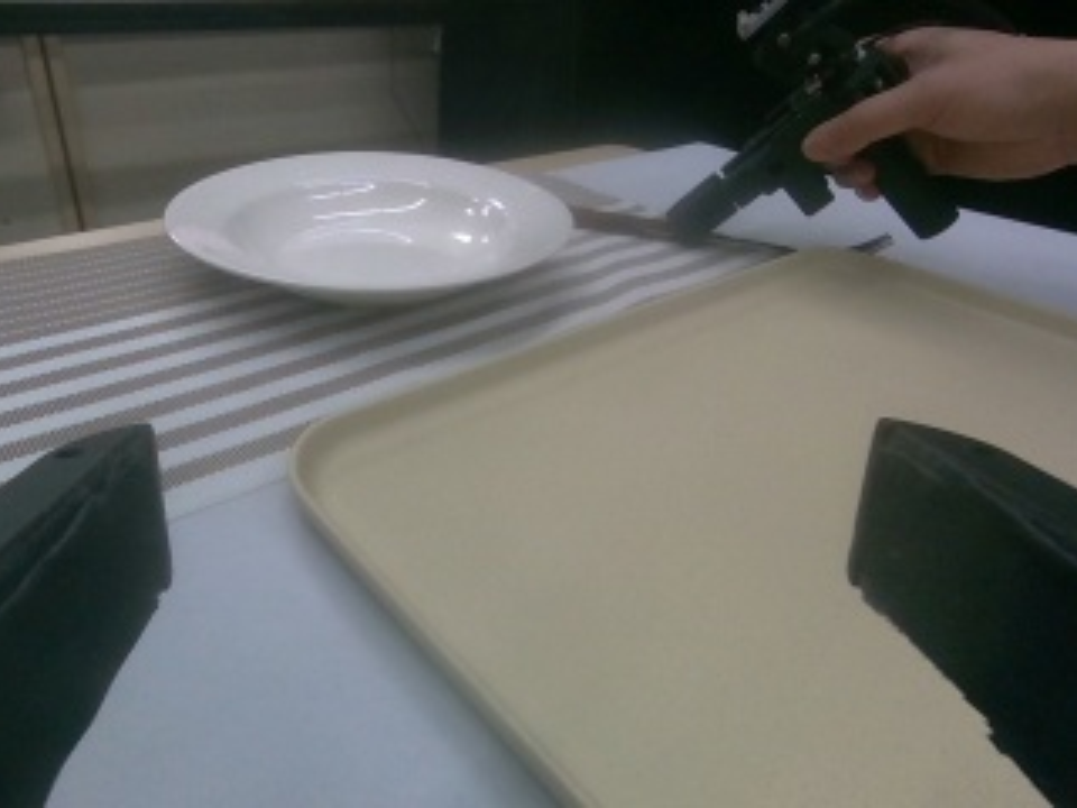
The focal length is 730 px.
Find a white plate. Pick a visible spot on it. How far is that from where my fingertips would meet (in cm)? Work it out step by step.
Where the fingertips would meet: pixel (496, 452), depth: about 11.4 cm
White plate: pixel (348, 227), depth: about 44.2 cm
Ahead = object depth - fingertip depth = 44.2 - 11.4 = 32.8 cm
Right of the fingertips: about -6.2 cm
Down from the fingertips: about -11.5 cm
Distance = sqrt(ahead^2 + right^2 + down^2) = sqrt(32.8^2 + (-6.2)^2 + (-11.5)^2) = 35.3 cm
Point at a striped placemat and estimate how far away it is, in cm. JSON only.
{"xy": [75, 345], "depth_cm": 32.4}
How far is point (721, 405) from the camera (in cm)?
29.9
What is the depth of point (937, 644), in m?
0.076
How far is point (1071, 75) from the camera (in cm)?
32.7
